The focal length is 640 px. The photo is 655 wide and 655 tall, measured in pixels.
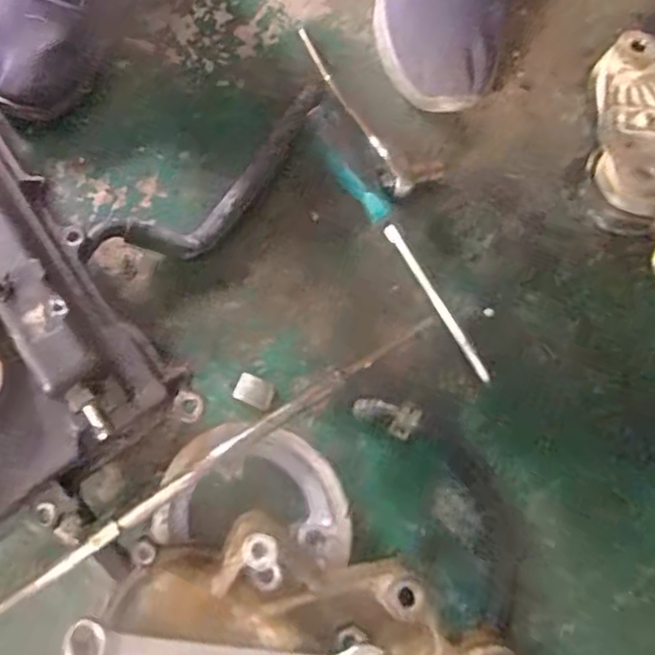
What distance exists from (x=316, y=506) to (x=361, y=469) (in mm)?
48

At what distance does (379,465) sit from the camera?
1.580 ft

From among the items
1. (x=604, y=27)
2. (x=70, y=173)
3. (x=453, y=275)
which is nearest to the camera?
(x=70, y=173)

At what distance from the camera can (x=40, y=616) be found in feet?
1.336

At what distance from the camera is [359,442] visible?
1.587 ft

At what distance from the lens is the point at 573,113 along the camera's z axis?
0.555 meters

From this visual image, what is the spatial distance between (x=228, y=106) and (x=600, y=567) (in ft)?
1.342

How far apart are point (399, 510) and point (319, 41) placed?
0.362 metres

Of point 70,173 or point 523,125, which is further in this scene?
point 523,125

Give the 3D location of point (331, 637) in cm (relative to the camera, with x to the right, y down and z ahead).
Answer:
(-0.5, 16.0, 38.9)

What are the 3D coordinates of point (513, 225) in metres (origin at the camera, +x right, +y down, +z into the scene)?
(0.135, -0.084, 0.527)

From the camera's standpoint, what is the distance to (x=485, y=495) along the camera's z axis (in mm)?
489

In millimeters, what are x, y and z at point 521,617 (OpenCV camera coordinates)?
(107, 168, 470)

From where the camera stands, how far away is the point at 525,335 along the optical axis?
20.37 inches

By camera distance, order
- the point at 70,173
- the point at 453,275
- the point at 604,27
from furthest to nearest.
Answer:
1. the point at 604,27
2. the point at 453,275
3. the point at 70,173

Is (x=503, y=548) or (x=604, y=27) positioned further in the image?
(x=604, y=27)

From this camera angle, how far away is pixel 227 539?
386 mm

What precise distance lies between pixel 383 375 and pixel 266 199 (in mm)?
152

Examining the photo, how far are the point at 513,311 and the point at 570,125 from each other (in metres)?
0.167

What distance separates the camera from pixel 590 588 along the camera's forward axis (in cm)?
49.4

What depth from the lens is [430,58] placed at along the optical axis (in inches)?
19.69

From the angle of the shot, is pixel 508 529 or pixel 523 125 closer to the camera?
pixel 508 529

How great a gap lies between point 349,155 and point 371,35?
0.416 feet
